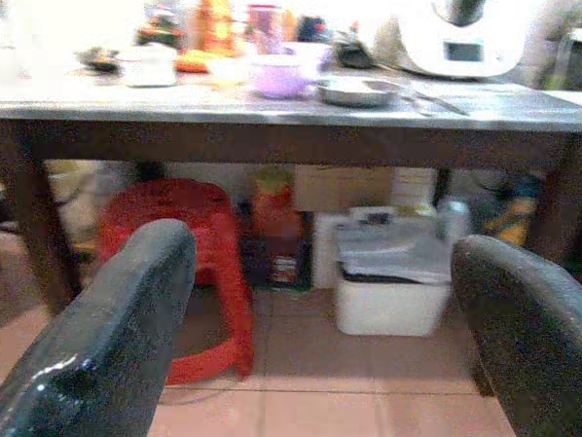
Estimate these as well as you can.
please estimate depth for point 323,243
Answer in centimetres.

~124.1 centimeters

From the camera, how far is point 180,310, in centimetres?

~9.2 centimeters

Estimate the distance between the camera and point 221,271. Answer in centimetres.

~88.9 centimeters

If I'm looking through this camera, how far away is point 498,84, in centimetres?

~93.9 centimeters

